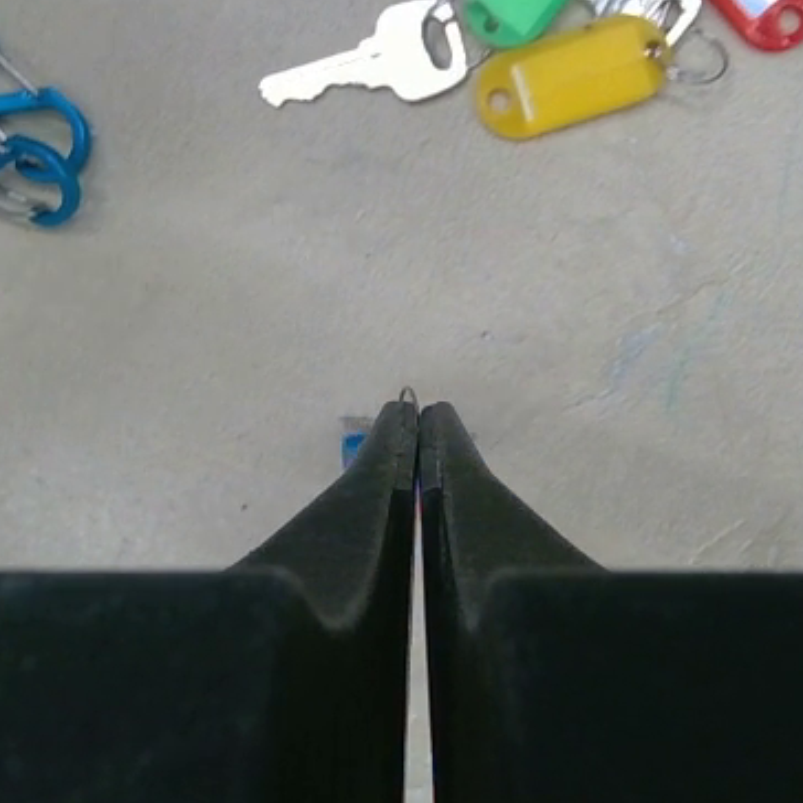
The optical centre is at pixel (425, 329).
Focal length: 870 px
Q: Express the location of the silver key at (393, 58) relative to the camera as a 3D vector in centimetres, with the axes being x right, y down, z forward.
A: (-0.8, -6.9, 22.0)
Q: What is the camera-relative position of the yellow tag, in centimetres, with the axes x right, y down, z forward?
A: (3.7, -6.2, 21.3)
